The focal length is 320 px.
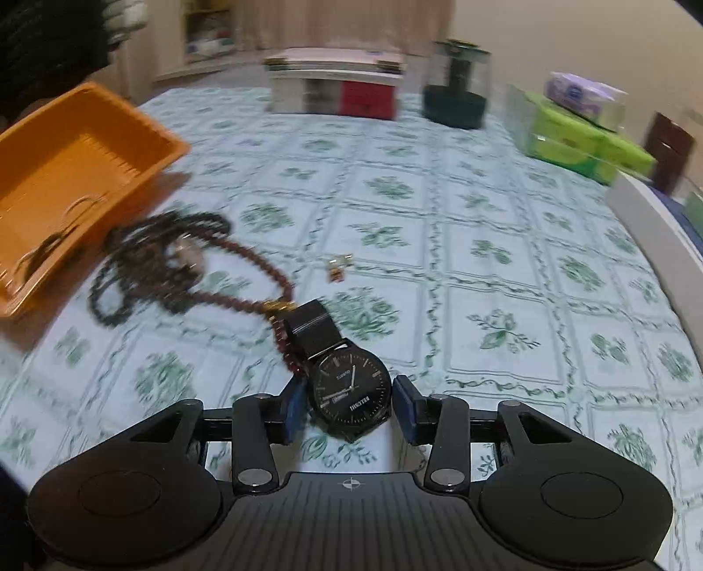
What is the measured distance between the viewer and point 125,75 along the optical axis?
1.01 meters

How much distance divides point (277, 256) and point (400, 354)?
4.79 inches

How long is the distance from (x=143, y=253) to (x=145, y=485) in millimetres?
225

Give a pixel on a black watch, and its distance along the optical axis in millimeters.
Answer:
(349,395), 129 millimeters

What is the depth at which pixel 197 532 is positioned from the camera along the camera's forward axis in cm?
3.9

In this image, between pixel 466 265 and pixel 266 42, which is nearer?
pixel 466 265

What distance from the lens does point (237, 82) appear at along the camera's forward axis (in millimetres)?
690

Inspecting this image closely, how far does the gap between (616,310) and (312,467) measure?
272 mm

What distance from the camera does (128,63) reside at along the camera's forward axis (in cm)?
99.7

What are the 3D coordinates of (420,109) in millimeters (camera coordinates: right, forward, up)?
(133, 547, 375)

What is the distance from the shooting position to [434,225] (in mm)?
281

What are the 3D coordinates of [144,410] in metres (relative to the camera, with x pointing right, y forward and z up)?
(-0.120, 0.155, -0.063)

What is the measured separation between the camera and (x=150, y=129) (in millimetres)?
283

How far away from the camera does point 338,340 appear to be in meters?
0.14

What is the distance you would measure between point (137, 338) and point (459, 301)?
223 millimetres

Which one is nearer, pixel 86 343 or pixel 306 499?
pixel 306 499

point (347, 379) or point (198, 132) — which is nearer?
point (347, 379)

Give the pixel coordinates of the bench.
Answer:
[505, 246]

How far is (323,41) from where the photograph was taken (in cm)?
156.3
